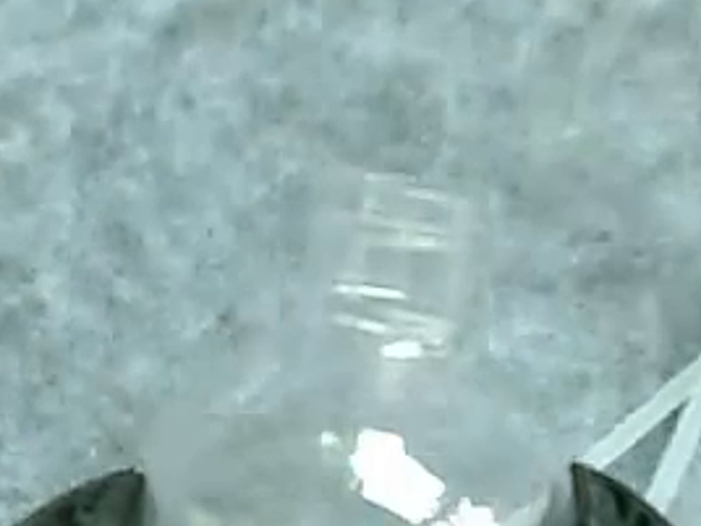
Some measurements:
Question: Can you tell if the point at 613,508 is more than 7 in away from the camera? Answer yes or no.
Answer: No.

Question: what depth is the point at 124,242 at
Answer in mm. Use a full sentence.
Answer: Seen from the camera, the point at 124,242 lies at a depth of 155 mm.

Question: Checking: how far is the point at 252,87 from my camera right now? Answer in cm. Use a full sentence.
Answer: The depth of the point at 252,87 is 15.5 cm.

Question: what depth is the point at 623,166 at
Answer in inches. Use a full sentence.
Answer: The camera is separated from the point at 623,166 by 6.3 in.

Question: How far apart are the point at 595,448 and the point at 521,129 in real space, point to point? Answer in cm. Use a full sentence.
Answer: The vector from the point at 595,448 to the point at 521,129 has a length of 4.5 cm.

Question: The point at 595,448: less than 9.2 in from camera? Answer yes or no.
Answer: Yes.

